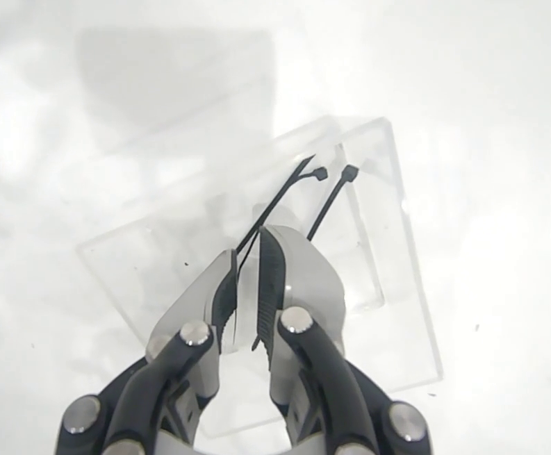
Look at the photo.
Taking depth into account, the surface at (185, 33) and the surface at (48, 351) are 6in apart.
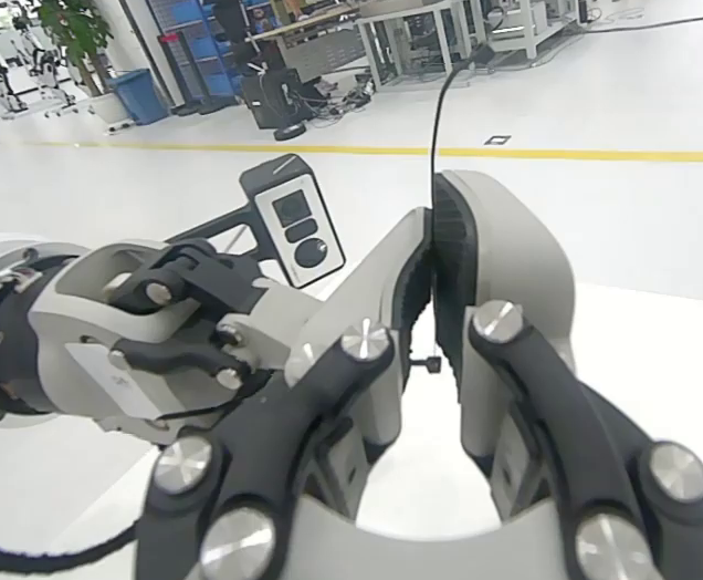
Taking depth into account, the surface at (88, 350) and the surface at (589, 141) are 95in apart.
